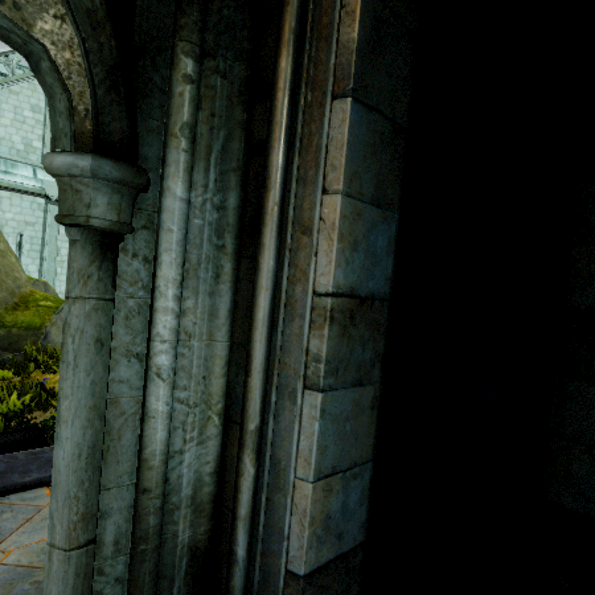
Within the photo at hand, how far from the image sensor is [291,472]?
55.0 inches

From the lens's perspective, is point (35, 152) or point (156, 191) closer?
point (156, 191)

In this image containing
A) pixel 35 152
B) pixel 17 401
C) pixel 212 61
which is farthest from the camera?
pixel 35 152

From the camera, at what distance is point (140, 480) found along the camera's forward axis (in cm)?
133

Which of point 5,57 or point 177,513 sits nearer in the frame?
point 177,513

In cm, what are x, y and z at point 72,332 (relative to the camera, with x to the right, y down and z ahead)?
(-67, 11, 129)

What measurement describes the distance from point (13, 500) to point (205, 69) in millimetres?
3729

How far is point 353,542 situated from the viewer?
1574 mm

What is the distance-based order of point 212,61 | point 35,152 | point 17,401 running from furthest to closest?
point 35,152 > point 17,401 > point 212,61

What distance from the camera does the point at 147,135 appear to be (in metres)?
1.37

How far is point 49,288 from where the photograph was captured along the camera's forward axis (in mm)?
14649

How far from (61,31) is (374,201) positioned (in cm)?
103

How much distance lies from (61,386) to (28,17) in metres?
1.00

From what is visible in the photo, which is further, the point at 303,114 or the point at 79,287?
the point at 303,114

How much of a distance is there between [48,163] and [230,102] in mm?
566

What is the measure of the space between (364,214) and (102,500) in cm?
126

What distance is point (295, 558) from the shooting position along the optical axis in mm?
1403

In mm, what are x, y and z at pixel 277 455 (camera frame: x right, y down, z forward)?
(-67, 539, 1426)

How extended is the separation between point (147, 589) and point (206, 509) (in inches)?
11.3

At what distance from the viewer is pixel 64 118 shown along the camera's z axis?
1.22m

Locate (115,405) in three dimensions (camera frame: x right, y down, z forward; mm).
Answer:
(-573, 345, 1366)

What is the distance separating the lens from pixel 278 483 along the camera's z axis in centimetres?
143

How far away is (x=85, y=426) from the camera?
131 cm
